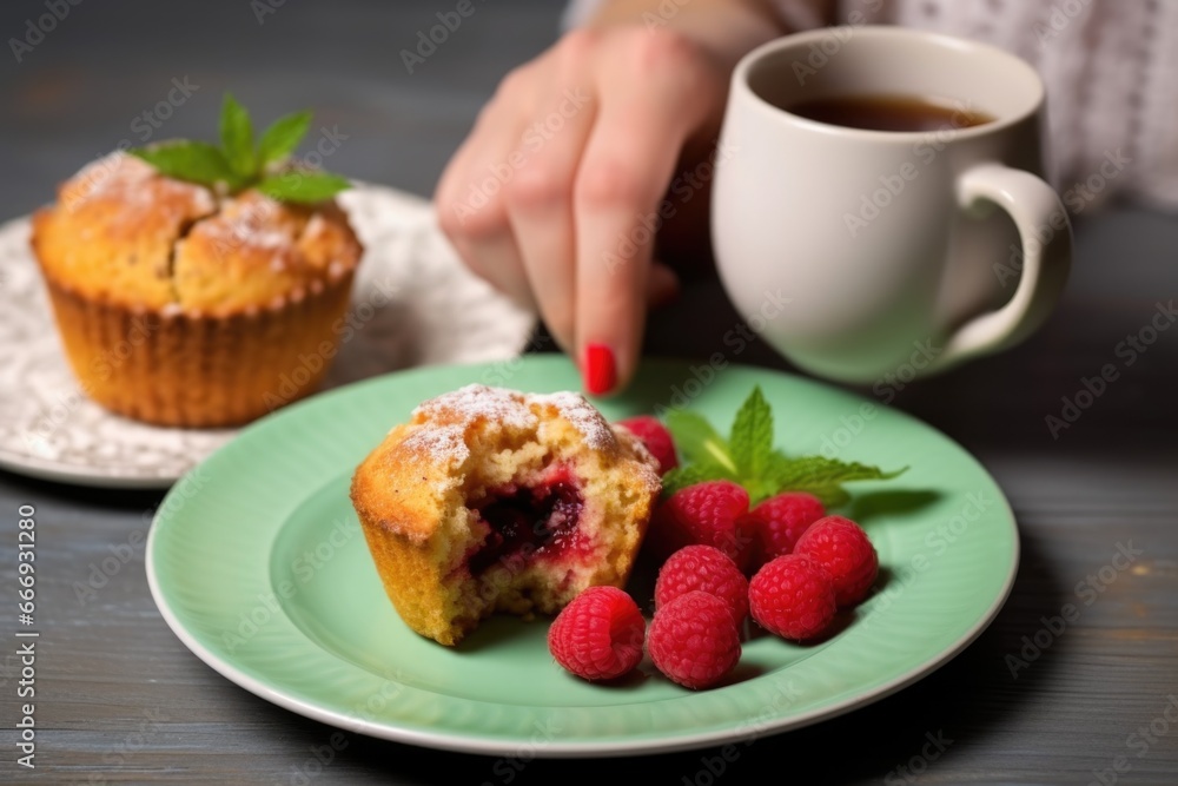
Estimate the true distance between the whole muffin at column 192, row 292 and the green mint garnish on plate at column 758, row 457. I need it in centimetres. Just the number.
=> 17.4
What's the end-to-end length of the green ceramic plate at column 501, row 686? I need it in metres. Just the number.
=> 0.204
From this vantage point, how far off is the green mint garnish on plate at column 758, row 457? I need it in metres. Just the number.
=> 0.539
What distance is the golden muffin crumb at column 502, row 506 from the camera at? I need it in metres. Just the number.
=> 0.507
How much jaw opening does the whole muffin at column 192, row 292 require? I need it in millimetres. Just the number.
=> 92
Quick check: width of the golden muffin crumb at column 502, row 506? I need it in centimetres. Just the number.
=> 7.2
